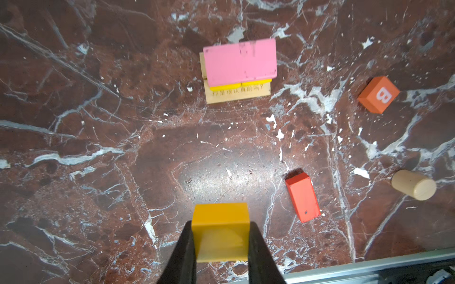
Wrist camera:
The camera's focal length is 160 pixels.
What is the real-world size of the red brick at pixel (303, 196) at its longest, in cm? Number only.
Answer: 6.4
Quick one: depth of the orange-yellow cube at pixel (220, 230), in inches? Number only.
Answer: 3.3
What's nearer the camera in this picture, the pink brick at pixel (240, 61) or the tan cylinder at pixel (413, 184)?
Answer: pink brick
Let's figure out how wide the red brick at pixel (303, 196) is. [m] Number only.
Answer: 0.032
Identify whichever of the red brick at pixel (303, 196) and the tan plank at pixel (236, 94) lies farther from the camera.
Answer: red brick
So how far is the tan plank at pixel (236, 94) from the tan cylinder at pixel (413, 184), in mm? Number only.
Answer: 255
